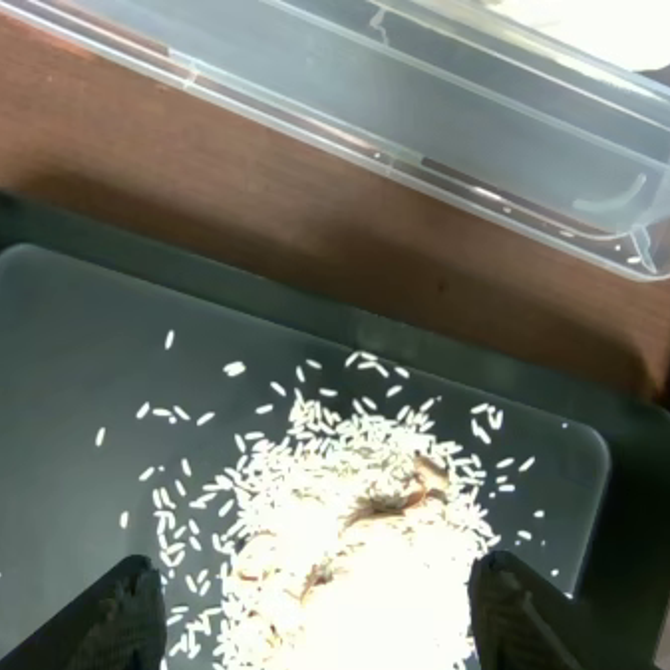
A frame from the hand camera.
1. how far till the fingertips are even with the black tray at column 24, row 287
~156 mm
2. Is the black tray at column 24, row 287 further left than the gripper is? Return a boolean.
true
